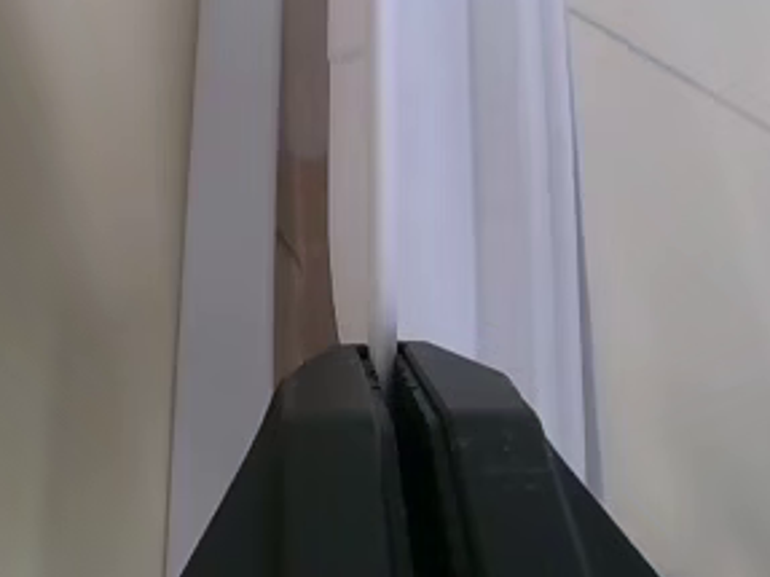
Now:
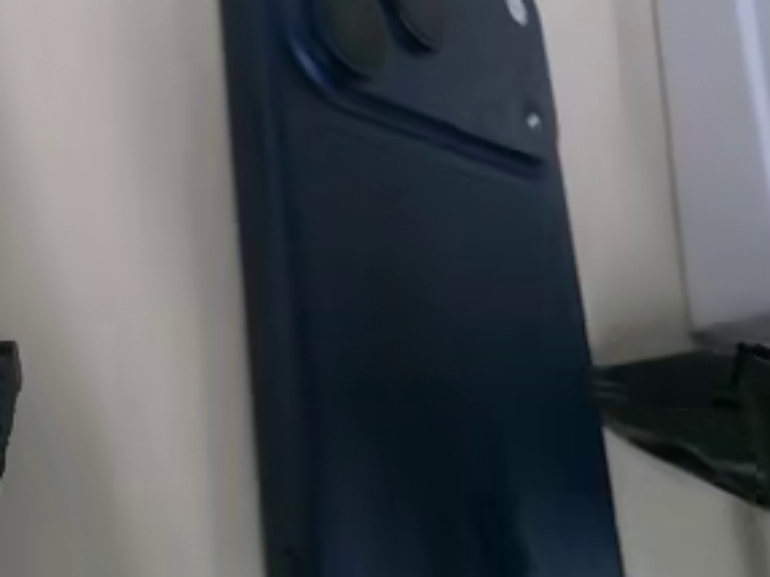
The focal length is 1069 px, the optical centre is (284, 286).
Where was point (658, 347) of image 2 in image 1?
out of view
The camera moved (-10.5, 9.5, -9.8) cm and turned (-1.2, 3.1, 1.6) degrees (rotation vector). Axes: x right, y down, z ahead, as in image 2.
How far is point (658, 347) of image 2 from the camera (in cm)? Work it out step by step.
In image 1: out of view, so can't triangulate
Estimated depth ≈ 22.1 cm
